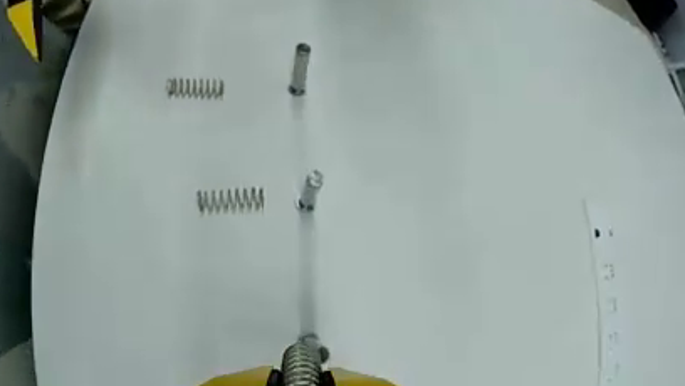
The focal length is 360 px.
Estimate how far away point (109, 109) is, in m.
0.29
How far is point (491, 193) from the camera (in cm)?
30.1
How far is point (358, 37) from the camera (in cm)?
33.3
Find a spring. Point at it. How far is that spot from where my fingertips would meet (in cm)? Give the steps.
Where the fingertips would meet: pixel (305, 378), depth: about 12.5 cm
Spring: pixel (237, 200), depth: about 27.8 cm
Ahead = object depth - fingertip depth = 27.8 - 12.5 = 15.3 cm
Right of the fingertips: about -5.0 cm
Down from the fingertips: about -7.4 cm
Total distance = sqrt(ahead^2 + right^2 + down^2) = sqrt(15.3^2 + (-5.0)^2 + (-7.4)^2) = 17.7 cm
